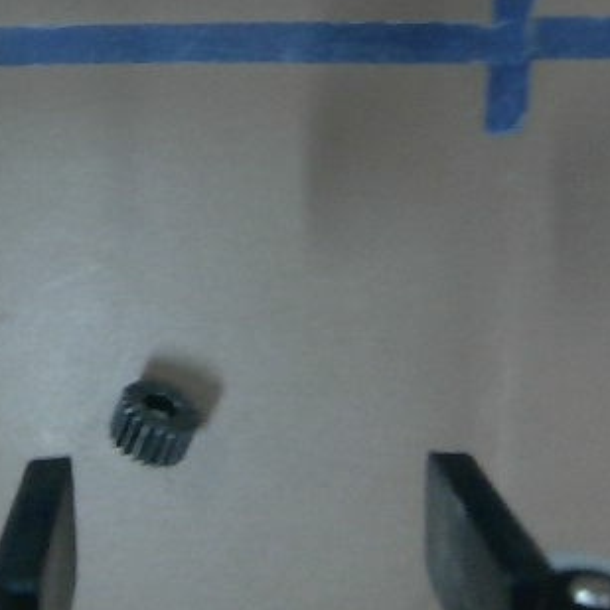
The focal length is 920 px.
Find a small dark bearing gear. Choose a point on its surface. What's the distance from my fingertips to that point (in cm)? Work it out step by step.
Where the fingertips would meet: at (247, 502), depth: about 16.0 cm
Small dark bearing gear: at (156, 423), depth: about 24.3 cm
Ahead = object depth - fingertip depth = 24.3 - 16.0 = 8.3 cm
Right of the fingertips: about -1.8 cm
Down from the fingertips: about 0.9 cm
Total distance = sqrt(ahead^2 + right^2 + down^2) = sqrt(8.3^2 + (-1.8)^2 + 0.9^2) = 8.5 cm
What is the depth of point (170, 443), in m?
0.24
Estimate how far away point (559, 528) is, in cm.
23.3
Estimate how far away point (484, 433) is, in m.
0.23
